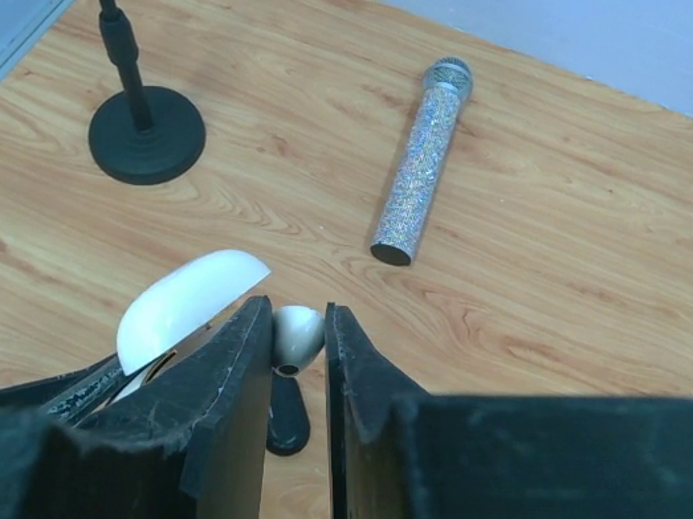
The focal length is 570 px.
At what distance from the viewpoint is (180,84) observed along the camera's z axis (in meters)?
0.577

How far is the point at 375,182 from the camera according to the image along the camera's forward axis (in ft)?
1.827

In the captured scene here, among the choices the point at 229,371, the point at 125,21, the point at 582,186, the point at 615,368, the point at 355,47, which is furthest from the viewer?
the point at 355,47

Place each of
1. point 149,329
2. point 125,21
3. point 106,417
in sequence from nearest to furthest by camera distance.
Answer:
1. point 106,417
2. point 149,329
3. point 125,21

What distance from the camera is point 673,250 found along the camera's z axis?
0.567 m

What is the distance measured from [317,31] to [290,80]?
7.9cm

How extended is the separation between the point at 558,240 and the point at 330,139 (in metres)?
0.243

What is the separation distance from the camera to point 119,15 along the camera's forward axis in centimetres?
40.9

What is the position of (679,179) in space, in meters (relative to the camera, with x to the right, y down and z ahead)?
(0.347, -0.084, 0.605)

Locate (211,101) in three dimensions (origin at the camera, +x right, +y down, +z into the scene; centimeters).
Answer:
(-13.9, -16.2, 57.2)

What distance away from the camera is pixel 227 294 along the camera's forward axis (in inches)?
5.47

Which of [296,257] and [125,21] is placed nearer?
[125,21]

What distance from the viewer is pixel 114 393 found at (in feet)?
0.453

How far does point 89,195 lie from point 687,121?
0.637 meters

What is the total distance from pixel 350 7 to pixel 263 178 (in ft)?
0.841

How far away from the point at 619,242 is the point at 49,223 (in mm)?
535

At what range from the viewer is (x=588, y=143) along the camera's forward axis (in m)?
0.611

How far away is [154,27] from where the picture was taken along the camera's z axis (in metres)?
0.604

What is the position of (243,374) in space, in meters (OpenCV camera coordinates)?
(-0.017, 0.019, 0.094)

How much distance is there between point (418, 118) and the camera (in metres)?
0.559

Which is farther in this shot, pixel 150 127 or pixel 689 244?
pixel 689 244

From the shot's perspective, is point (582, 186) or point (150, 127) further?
point (582, 186)

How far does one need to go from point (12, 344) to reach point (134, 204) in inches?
6.15
